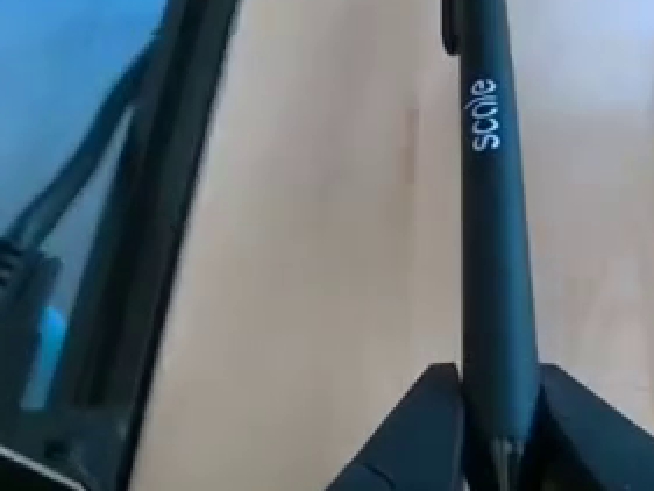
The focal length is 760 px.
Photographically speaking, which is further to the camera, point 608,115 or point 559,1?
point 559,1

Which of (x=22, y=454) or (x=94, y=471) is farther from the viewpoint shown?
(x=94, y=471)

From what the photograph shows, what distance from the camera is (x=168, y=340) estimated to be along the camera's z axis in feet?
0.517

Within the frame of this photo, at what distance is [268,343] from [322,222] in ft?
0.096

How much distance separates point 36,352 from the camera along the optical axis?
140 mm

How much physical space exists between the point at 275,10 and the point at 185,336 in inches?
3.80

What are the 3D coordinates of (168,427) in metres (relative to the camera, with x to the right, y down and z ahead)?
(-0.029, 0.034, 0.147)

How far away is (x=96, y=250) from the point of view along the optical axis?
0.571 ft

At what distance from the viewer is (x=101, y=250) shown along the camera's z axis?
174mm

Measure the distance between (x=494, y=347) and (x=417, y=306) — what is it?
0.053 m

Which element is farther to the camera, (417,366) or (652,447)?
(417,366)

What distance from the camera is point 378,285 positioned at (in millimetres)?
152

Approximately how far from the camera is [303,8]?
20.5 cm

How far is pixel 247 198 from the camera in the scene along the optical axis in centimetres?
17.3

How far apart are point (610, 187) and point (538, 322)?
3.4cm

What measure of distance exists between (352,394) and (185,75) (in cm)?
10.1

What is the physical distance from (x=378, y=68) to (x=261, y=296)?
0.216 feet

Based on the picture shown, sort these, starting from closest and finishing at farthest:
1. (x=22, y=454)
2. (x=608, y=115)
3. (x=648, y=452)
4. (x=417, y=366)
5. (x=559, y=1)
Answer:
1. (x=648, y=452)
2. (x=22, y=454)
3. (x=417, y=366)
4. (x=608, y=115)
5. (x=559, y=1)

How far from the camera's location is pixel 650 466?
0.070m

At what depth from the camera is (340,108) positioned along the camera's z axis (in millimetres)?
181

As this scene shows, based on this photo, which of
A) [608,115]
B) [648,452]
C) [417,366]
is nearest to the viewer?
[648,452]

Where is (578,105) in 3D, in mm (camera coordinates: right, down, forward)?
(56, -31, 163)

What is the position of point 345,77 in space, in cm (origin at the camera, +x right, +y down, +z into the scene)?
(0.5, -4.1, 18.7)
